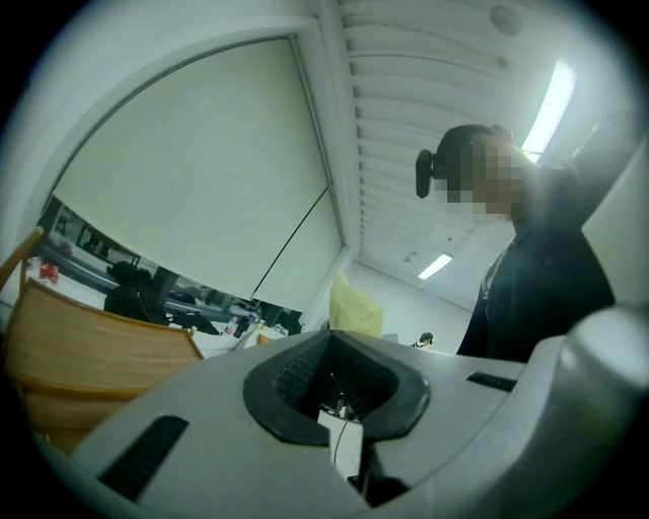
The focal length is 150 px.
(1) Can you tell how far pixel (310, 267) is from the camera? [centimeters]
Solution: 252.8
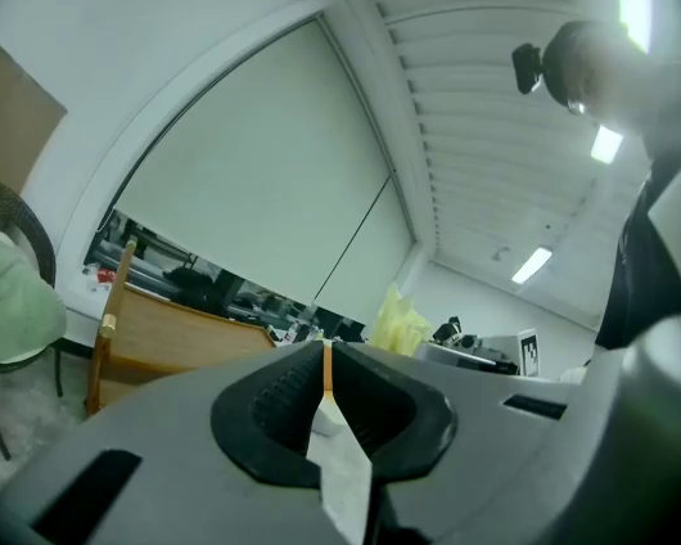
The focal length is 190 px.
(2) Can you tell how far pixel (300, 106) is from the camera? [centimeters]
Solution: 100.8
